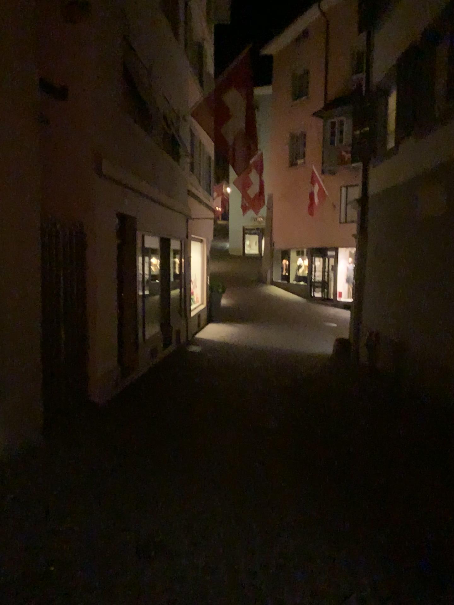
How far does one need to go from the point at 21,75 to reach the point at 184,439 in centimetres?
353

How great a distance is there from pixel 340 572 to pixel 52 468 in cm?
234

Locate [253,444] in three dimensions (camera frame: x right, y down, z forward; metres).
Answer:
(0.25, 1.40, 4.73)

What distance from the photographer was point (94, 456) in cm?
423

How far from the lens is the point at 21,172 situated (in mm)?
4266

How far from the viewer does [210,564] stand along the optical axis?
277 cm

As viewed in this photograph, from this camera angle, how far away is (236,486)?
3.79m

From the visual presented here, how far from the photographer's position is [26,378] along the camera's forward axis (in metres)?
4.48

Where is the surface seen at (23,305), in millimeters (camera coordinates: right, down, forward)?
(-1784, 79, 4426)

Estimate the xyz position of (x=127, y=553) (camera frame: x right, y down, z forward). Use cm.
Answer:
(-56, 147, 287)

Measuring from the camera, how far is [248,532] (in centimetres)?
314

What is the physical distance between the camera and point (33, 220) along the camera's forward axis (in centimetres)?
445

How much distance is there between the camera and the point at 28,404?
178 inches

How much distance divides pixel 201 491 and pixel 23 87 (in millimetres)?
3602

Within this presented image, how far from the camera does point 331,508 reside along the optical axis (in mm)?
3498
